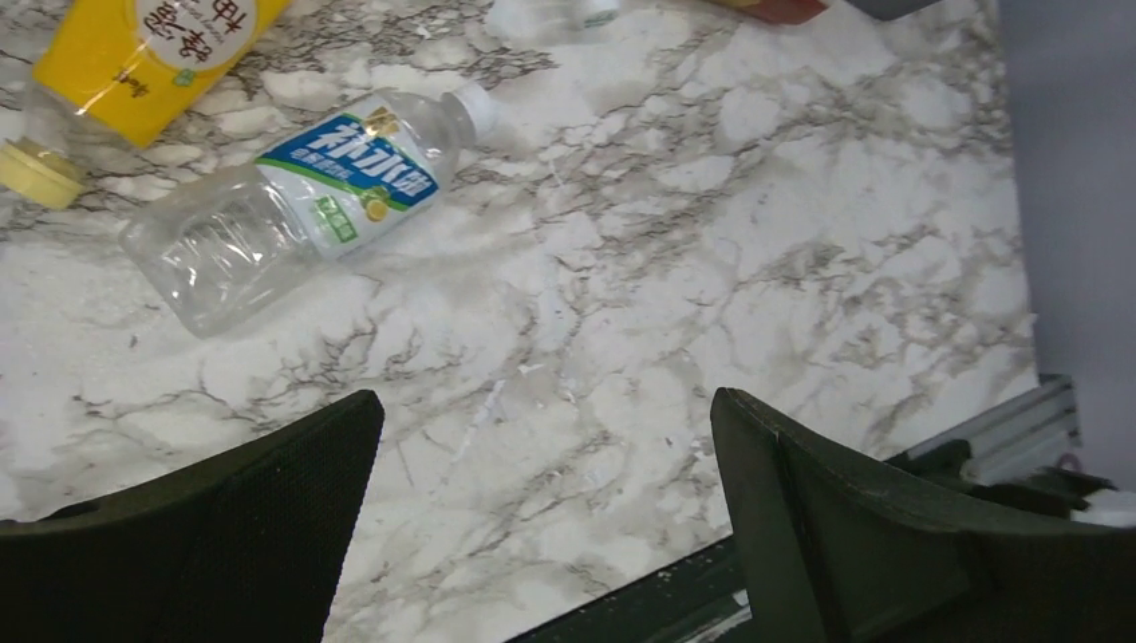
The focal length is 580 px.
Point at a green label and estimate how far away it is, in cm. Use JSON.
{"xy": [328, 208], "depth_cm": 27.6}
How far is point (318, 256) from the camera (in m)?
0.300
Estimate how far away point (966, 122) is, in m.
0.607
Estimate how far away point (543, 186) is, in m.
0.396
